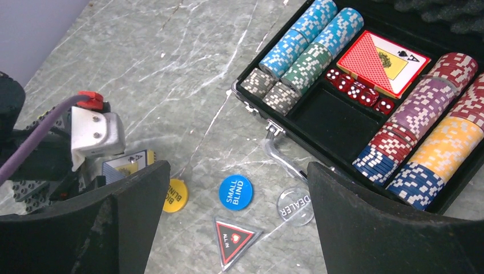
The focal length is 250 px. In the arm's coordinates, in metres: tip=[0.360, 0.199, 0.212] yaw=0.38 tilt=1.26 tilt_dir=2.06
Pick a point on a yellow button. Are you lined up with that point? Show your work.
Yellow button: at (177, 195)
Going straight down, the gripper lands at: (287, 202)
Offset right in the picture ≈ -0.164 m
Offset up in the picture ≈ 0.015 m
Picture right, in the arm's axes = (cos(yaw), sin(yaw)) = (cos(0.38), sin(0.38)) = (0.929, 0.371)
Picture up, in the arm's axes = (-sin(yaw), cos(yaw)) = (-0.371, 0.929)
Move = offset right * picture right + offset up * picture up = -0.164 * (0.929, 0.371) + 0.015 * (-0.371, 0.929) = (-0.158, -0.047) m
Target = tip + move = (0.360, 0.199) + (-0.158, -0.047) = (0.202, 0.152) m
Length of the move = sqrt((-0.158)^2 + (-0.047)^2) = 0.165 m
Lined up (within 0.02 m)? 0.165 >= 0.02, so no
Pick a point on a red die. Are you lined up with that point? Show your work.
Red die: at (333, 73)
Going straight down, the gripper lands at: (287, 202)
Offset right in the picture ≈ 0.076 m
Offset up in the picture ≈ 0.167 m
Picture right, in the arm's axes = (cos(yaw), sin(yaw)) = (cos(0.38), sin(0.38)) = (0.929, 0.371)
Picture up, in the arm's axes = (-sin(yaw), cos(yaw)) = (-0.371, 0.929)
Move = offset right * picture right + offset up * picture up = 0.076 * (0.929, 0.371) + 0.167 * (-0.371, 0.929) = (0.009, 0.183) m
Target = tip + move = (0.360, 0.199) + (0.009, 0.183) = (0.369, 0.382) m
Length of the move = sqrt(0.009^2 + 0.183^2) = 0.183 m
Lined up (within 0.02 m)? 0.183 >= 0.02, so no
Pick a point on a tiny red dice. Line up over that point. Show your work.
Tiny red dice: at (368, 96)
Going straight down, the gripper lands at: (287, 202)
Offset right in the picture ≈ 0.114 m
Offset up in the picture ≈ 0.124 m
Picture right, in the arm's axes = (cos(yaw), sin(yaw)) = (cos(0.38), sin(0.38)) = (0.929, 0.371)
Picture up, in the arm's axes = (-sin(yaw), cos(yaw)) = (-0.371, 0.929)
Move = offset right * picture right + offset up * picture up = 0.114 * (0.929, 0.371) + 0.124 * (-0.371, 0.929) = (0.060, 0.157) m
Target = tip + move = (0.360, 0.199) + (0.060, 0.157) = (0.420, 0.356) m
Length of the move = sqrt(0.060^2 + 0.157^2) = 0.168 m
Lined up before the move (within 0.02 m)? 0.168 >= 0.02, so no
